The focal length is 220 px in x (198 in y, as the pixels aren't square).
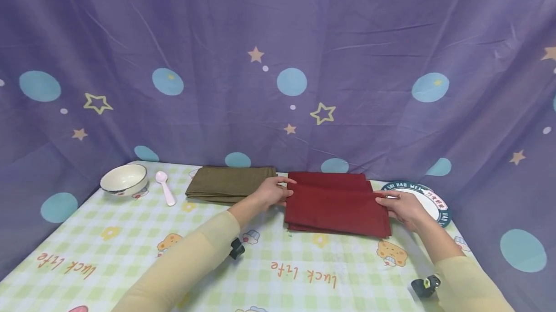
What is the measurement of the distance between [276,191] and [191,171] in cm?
34.8

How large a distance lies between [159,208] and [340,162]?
53.3 centimetres

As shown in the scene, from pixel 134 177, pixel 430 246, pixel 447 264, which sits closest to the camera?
pixel 447 264

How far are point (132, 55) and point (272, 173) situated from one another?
0.476m

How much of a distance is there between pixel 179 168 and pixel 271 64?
0.471 m

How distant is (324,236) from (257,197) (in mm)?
202

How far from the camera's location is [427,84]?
496 millimetres

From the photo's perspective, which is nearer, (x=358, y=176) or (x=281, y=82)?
(x=281, y=82)

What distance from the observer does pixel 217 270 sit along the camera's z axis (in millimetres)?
460

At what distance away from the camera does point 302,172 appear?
2.255 feet

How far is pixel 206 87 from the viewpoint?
533mm

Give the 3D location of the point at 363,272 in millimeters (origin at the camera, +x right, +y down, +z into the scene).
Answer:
(183, 279, 465)

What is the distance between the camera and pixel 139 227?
537 millimetres

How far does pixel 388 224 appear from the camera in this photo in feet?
1.715

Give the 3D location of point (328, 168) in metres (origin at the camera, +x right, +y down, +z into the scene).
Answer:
(0.160, 0.045, 0.682)

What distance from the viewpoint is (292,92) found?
20.84 inches

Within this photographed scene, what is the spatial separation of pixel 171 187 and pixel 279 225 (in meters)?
0.344

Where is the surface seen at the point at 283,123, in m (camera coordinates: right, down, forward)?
(0.015, -0.099, 0.600)

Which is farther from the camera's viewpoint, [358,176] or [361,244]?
[358,176]

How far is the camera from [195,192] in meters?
0.595

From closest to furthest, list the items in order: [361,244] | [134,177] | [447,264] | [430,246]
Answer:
1. [447,264]
2. [430,246]
3. [361,244]
4. [134,177]

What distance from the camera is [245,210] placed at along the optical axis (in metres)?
0.458
